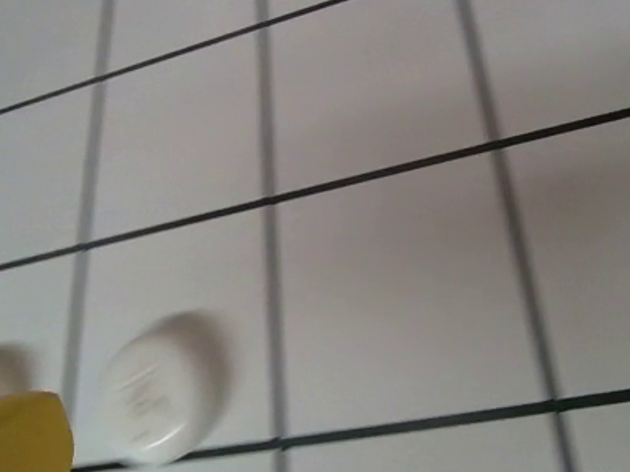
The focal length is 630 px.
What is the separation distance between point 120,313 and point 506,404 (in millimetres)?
170

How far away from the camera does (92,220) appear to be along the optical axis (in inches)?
12.31

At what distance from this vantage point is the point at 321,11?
302 millimetres

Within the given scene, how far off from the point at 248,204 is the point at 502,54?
0.421 feet

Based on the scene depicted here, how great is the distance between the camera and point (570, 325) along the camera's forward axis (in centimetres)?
21.1

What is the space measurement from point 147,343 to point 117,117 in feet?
0.45

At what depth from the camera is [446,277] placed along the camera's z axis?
0.767 ft

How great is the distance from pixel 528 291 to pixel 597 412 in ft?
0.15

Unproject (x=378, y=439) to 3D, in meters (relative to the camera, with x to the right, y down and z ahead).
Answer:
(0.023, 0.072, 0.224)

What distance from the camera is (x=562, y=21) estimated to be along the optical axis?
250 mm

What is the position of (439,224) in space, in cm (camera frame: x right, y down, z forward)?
(4.9, -0.4, 24.2)

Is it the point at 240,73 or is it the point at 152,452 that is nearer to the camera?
the point at 152,452

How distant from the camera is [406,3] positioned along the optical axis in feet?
0.93

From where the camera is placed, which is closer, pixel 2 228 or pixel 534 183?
pixel 534 183

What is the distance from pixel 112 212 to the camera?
30.9cm

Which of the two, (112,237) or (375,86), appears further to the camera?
(112,237)

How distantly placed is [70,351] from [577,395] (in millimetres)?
214

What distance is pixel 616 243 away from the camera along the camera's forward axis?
0.700 feet

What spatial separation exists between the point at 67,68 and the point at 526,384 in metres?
0.30

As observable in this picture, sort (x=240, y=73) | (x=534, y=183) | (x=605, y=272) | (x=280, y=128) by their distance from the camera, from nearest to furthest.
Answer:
(x=605, y=272)
(x=534, y=183)
(x=280, y=128)
(x=240, y=73)

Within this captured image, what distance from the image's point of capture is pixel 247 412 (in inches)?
9.72

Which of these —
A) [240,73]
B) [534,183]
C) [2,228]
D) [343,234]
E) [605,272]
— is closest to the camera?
[605,272]

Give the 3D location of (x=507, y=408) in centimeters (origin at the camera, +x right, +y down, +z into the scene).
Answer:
(6.5, 5.8, 21.1)
